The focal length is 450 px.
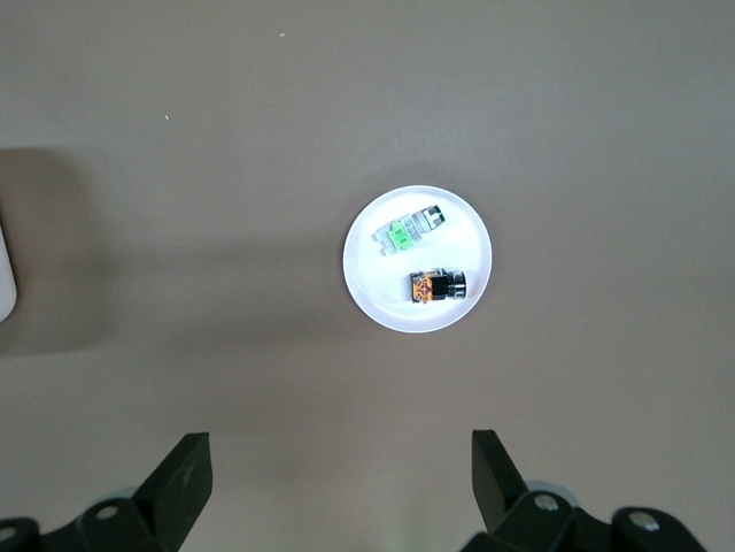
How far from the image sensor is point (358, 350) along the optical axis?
588mm

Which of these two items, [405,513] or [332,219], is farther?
[405,513]

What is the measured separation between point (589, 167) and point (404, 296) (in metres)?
0.280

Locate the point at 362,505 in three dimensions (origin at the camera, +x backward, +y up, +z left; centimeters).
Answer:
(-63.6, -32.7, 1.1)

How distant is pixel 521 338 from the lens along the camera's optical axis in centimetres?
59.1

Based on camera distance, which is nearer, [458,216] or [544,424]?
[458,216]

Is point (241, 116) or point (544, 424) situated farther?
point (544, 424)

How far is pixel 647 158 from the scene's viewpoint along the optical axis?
547 mm

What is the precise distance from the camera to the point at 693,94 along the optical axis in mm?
533

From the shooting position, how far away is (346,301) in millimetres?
575

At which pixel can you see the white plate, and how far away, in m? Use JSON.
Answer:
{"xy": [418, 258], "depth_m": 0.563}

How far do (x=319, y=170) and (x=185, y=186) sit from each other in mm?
165

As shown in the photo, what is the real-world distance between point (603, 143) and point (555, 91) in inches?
3.46

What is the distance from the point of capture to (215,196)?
54.3 cm

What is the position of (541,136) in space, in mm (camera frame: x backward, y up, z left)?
(-539, 172, -209)

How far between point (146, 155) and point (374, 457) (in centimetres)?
49.2

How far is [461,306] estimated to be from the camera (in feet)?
1.856

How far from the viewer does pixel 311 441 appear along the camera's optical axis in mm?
613
